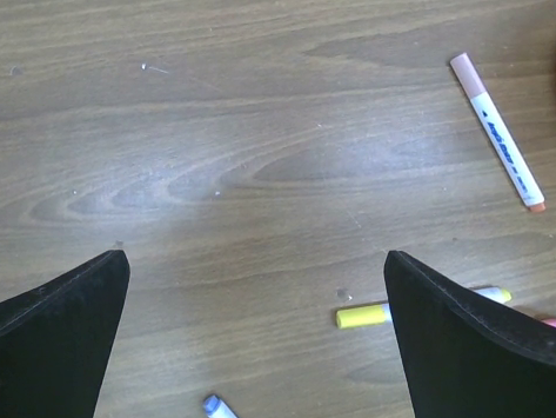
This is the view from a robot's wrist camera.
ok so pixel (495, 371) and pixel (307, 14), which one is further away from the camera in this shot
=> pixel (307, 14)
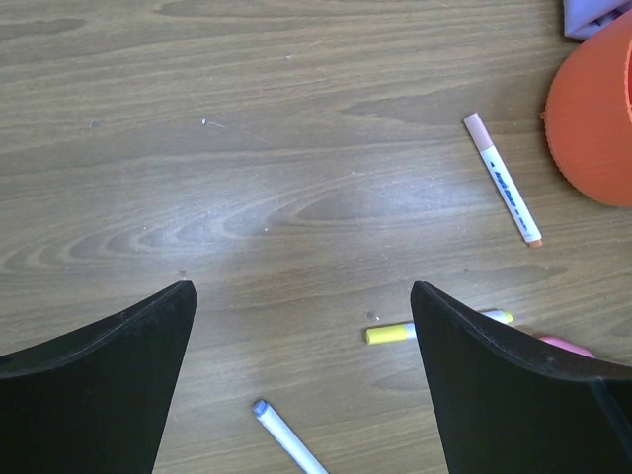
ok so pixel (11, 140) and pixel (606, 274), which one is further away from the camera in this shot
=> pixel (606, 274)
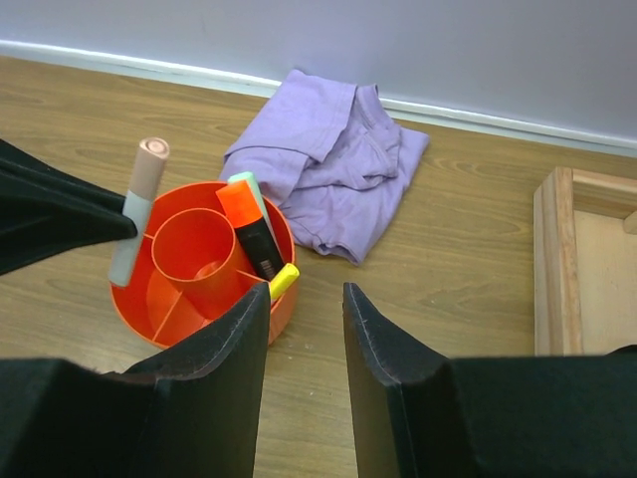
ok so pixel (525, 189) and pixel (565, 281), which one is further away from the camera in this shot
=> pixel (525, 189)
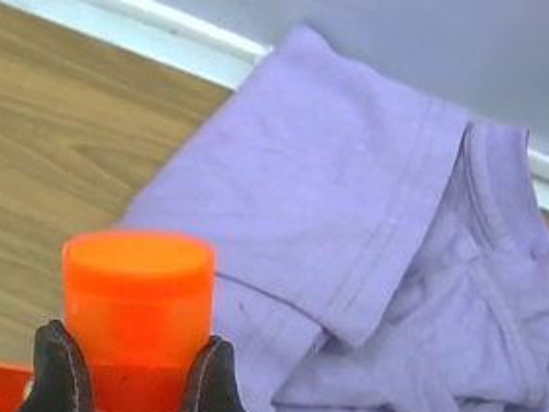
ok so pixel (520, 12) and pixel (10, 379), which one is further away from the camera in this shot
=> pixel (520, 12)
